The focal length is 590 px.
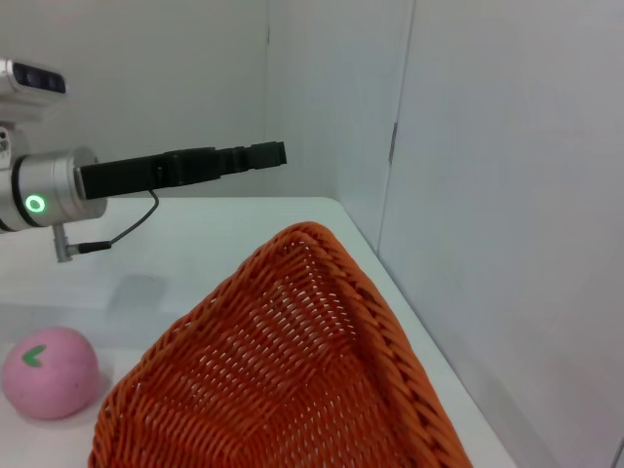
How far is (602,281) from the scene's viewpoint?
1.177 ft

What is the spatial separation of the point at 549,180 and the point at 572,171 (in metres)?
0.024

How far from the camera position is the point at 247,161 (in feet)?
1.481

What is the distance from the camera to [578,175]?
1.230 ft

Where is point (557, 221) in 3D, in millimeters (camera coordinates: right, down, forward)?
(159, -9, 398)

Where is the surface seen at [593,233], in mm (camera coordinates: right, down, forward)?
(168, -1, 365)

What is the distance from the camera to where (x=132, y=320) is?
586 mm

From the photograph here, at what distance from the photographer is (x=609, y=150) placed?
34.8cm

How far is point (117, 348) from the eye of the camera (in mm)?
545

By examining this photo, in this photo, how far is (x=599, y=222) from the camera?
1.180 feet

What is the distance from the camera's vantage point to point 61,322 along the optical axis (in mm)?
573

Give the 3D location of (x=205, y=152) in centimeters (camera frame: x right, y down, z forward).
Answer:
(-8.2, -6.0, 42.9)

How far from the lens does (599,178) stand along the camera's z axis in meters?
0.358
